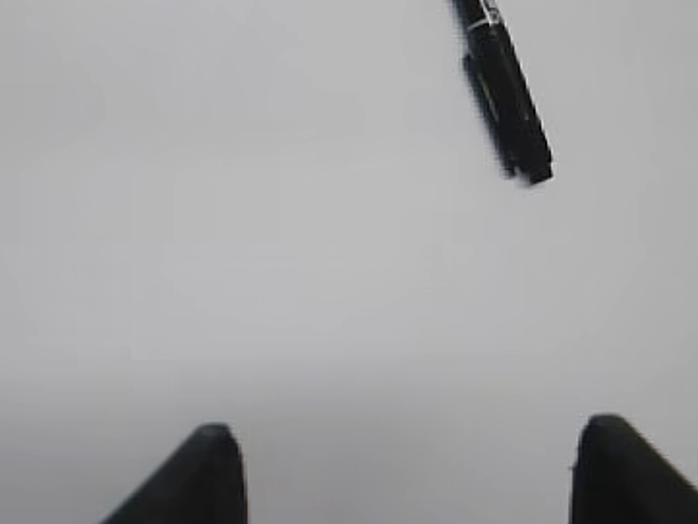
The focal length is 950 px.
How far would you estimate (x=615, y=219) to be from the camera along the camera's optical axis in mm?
290

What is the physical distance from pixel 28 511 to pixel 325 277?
0.105m

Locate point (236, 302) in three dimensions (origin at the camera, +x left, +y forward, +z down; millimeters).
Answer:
(32, 276, 12)

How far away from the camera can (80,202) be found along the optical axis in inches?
10.60

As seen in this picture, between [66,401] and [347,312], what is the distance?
82mm

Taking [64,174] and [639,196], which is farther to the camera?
[639,196]

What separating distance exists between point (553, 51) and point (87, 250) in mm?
147

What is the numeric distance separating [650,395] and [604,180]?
0.230ft

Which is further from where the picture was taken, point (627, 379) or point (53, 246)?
point (627, 379)

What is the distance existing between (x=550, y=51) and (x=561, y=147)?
0.095 ft

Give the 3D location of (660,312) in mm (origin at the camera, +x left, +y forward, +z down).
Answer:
(-98, 294, 16)

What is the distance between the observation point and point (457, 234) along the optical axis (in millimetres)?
283

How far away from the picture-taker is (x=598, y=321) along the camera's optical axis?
29.1 centimetres

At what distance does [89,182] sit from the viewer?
26.9 centimetres

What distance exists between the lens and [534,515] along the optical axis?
0.955 feet

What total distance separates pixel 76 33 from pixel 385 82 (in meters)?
0.085

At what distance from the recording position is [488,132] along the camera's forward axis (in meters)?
0.283

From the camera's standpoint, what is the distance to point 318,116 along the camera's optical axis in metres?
0.276

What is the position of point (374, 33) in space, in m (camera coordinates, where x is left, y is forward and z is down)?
(-0.007, 0.278, -0.066)

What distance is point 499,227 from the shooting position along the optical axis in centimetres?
28.5
